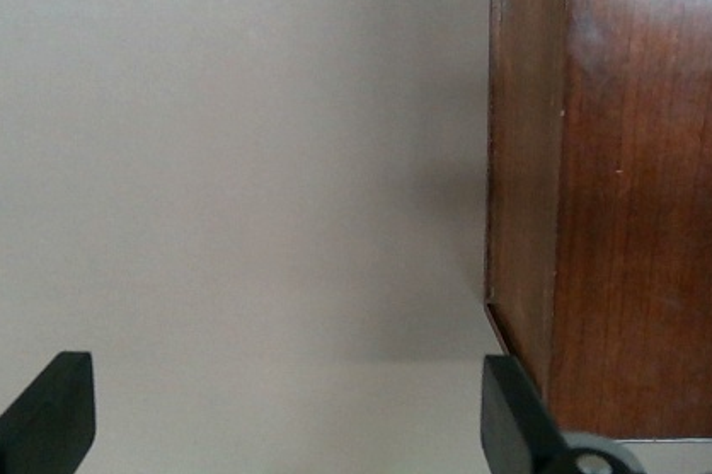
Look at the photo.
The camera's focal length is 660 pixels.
Prompt: How far must the arm move sideways so the gripper is aligned with the wooden box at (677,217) (centimetres)? Roughly is fine. Say it as you would aloud.
Response: Twenty-three centimetres right

Prompt: I need the approach-axis distance from the fingertips to the wooden box. Give it in centimetres. Roughly is fine. Say it as you would aloud.
Response: Twenty-five centimetres

